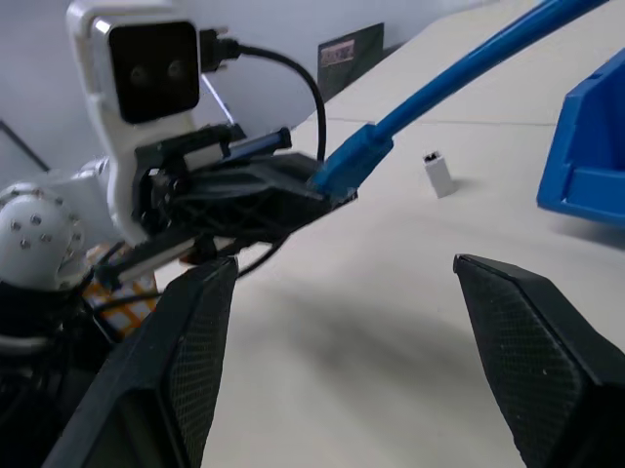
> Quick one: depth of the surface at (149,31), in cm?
The depth is 14.4 cm.
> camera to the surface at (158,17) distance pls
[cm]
14.7 cm.
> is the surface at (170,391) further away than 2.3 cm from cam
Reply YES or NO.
YES
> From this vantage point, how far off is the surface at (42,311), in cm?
The camera is 25.1 cm from the surface at (42,311).
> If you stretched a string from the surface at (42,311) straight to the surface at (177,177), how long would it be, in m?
Approximately 0.169 m.
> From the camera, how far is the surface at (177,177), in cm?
Roughly 15.8 cm.
